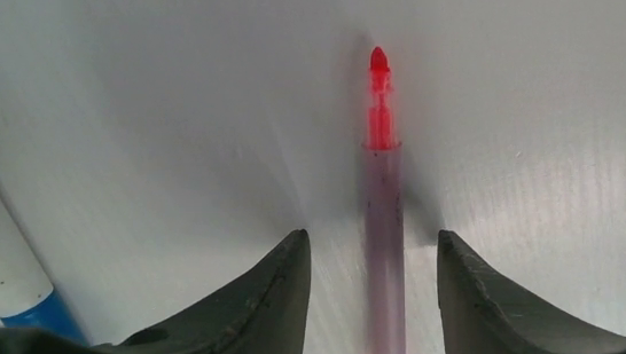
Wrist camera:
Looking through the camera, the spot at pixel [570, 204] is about 14.2 cm away.
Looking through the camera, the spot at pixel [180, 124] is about 14.3 cm away.
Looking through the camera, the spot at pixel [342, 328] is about 16.7 cm away.
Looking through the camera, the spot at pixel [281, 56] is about 13.3 cm away.
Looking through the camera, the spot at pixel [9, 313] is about 15.5 cm away.
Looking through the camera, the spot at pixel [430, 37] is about 12.7 cm away.
